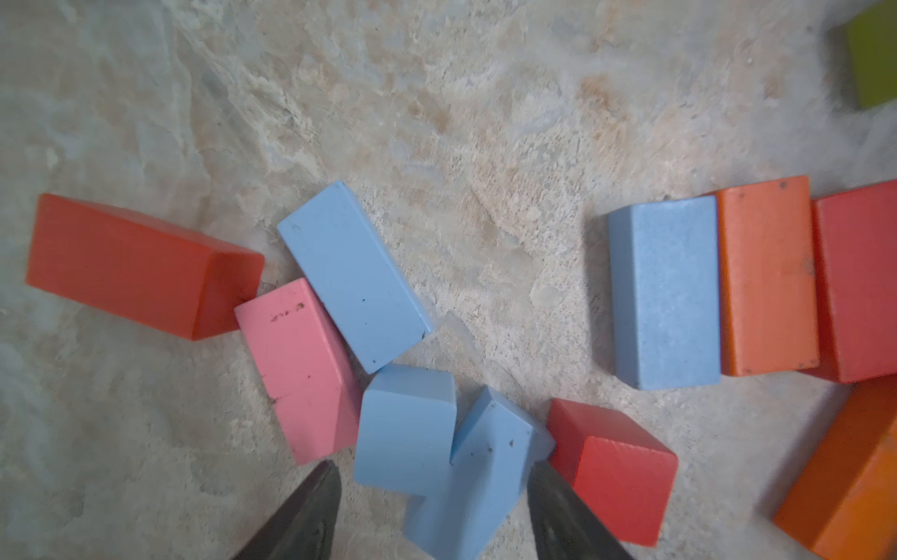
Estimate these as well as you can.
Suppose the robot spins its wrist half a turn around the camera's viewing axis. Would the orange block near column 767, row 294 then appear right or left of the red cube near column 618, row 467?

left

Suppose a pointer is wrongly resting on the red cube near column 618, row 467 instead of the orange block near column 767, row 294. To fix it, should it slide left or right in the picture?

right

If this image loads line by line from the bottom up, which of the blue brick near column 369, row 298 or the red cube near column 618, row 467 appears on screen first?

the red cube

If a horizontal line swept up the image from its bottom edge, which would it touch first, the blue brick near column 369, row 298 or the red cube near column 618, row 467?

the red cube

